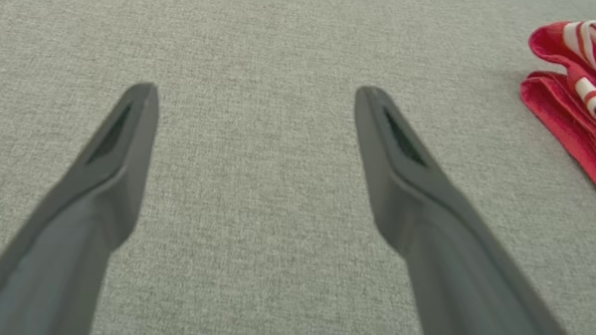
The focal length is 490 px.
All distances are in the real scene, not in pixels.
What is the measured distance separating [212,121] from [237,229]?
0.194 ft

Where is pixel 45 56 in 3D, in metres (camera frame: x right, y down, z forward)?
(-0.136, -0.059, 0.248)

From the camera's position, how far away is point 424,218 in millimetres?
80

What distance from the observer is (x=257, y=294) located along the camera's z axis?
0.20m

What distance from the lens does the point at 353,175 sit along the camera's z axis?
24.4 centimetres

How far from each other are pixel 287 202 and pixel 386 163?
14.1 centimetres

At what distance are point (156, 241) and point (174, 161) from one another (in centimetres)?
3.9

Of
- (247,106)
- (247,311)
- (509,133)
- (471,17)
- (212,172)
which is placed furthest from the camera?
(471,17)

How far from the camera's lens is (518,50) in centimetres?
35.4

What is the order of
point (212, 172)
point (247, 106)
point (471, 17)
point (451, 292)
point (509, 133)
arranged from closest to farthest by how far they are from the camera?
point (451, 292) → point (212, 172) → point (247, 106) → point (509, 133) → point (471, 17)

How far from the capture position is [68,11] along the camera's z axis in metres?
0.28

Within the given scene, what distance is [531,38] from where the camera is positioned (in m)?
0.30

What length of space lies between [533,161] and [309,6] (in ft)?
0.56

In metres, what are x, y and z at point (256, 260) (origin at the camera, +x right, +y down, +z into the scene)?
(-0.017, 0.037, 0.209)

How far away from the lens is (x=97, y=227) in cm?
7.6

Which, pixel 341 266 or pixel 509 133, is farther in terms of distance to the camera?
pixel 509 133

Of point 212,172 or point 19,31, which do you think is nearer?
point 212,172

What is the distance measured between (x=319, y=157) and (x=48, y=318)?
18.8 cm

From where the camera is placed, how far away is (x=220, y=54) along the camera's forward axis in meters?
0.28

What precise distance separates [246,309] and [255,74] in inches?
5.12

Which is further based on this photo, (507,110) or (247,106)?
(507,110)

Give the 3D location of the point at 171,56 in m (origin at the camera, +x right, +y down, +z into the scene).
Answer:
(-0.072, -0.062, 0.269)

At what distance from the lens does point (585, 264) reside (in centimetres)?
24.4
